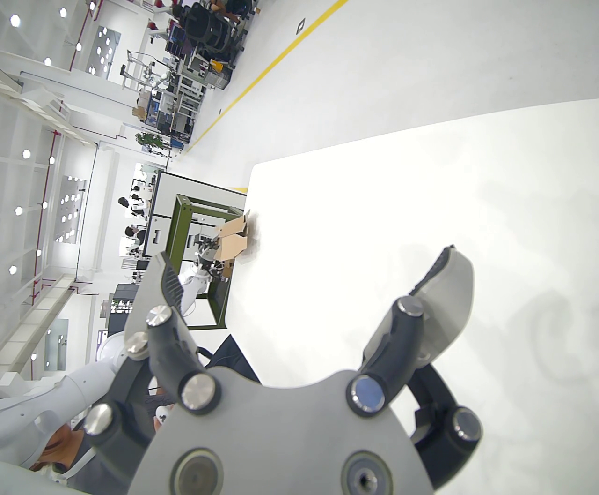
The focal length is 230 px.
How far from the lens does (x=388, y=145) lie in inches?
13.90

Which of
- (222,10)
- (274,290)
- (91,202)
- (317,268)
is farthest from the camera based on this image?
(91,202)

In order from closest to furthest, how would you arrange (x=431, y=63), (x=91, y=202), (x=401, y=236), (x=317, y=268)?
(x=401, y=236) → (x=317, y=268) → (x=431, y=63) → (x=91, y=202)

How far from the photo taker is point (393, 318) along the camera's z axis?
7.2 centimetres

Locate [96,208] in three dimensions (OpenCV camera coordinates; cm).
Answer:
(-467.9, -57.2, 514.2)

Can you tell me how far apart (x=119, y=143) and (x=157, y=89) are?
1.891m

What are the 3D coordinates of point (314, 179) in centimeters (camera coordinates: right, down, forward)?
(5.0, -11.9, 50.0)

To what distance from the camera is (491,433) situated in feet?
0.636

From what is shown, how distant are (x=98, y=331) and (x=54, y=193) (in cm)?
341.8

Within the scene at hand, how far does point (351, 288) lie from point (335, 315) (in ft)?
0.203

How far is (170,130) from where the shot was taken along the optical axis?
491.3 cm

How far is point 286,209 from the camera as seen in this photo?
1.897 feet

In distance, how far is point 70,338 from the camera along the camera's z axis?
4.327 meters

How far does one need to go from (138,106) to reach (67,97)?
4.245 feet

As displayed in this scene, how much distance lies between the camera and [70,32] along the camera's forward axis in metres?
4.084

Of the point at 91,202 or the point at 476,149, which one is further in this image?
the point at 91,202

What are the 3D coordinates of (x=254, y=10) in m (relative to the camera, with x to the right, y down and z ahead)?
(-0.556, -3.360, 3.193)

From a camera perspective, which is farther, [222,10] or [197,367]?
[222,10]

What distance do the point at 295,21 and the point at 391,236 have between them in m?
2.705

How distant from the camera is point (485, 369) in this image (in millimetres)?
211

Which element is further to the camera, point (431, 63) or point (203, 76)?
point (203, 76)

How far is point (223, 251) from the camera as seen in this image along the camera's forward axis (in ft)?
2.397

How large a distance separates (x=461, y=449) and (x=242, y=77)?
12.759ft
